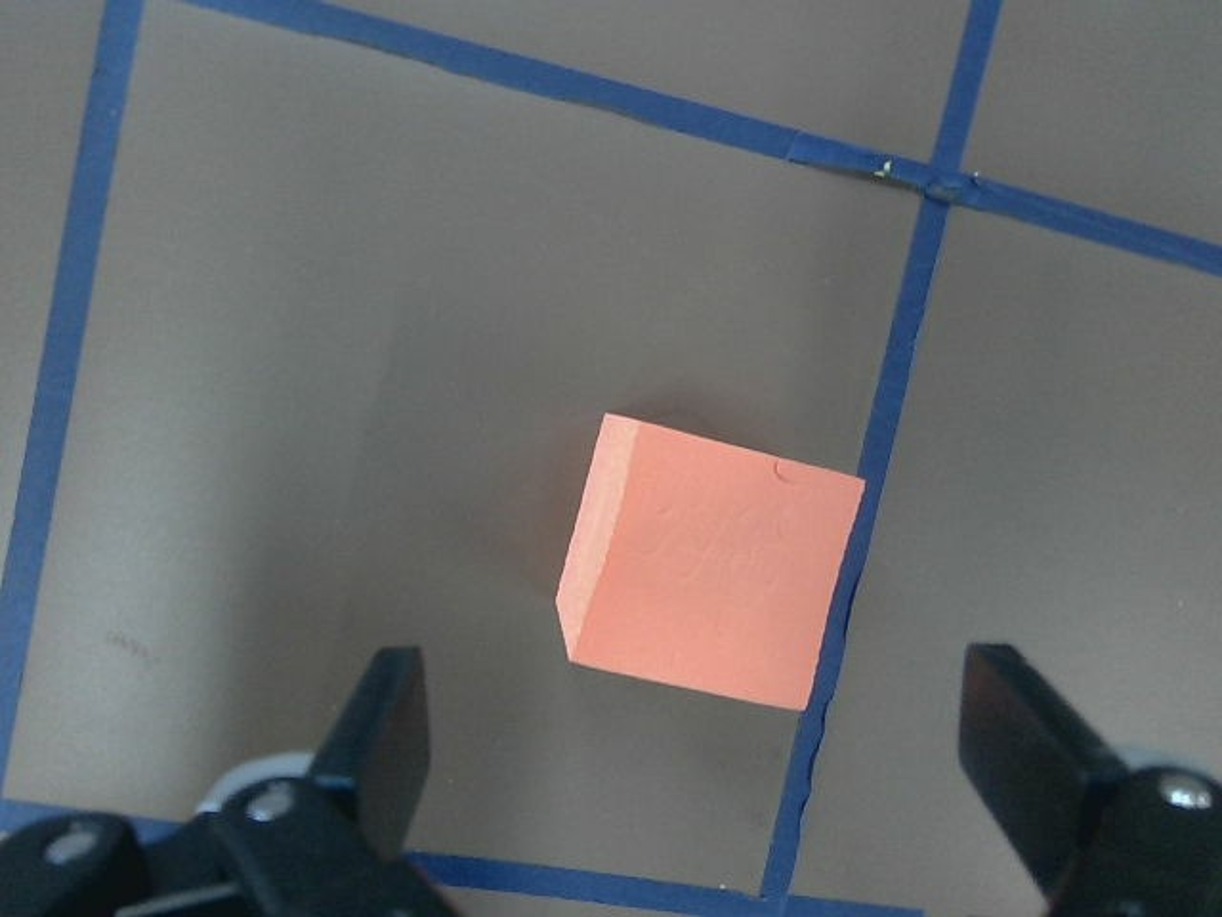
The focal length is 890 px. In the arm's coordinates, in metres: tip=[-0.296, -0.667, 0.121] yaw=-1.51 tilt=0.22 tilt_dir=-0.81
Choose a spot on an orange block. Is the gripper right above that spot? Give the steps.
Orange block: pixel (707, 549)
Going straight down, the gripper lands at: (639, 602)
Offset right in the image ~ 0.018 m
Offset up in the image ~ 0.012 m
Image right, in the arm's axes = (cos(yaw), sin(yaw)) = (cos(-1.51), sin(-1.51)) = (0.061, -0.998)
Image up, in the arm's axes = (-sin(yaw), cos(yaw)) = (0.998, 0.061)
Move = offset right * image right + offset up * image up = 0.018 * (0.061, -0.998) + 0.012 * (0.998, 0.061) = (0.013, -0.017) m
Goal = tip + move = (-0.296, -0.667) + (0.013, -0.017) = (-0.283, -0.684) m
Length of the move = sqrt(0.013**2 + (-0.017)**2) = 0.021 m
Lined up (within 0.02 m)? 0.021 >= 0.02, so no
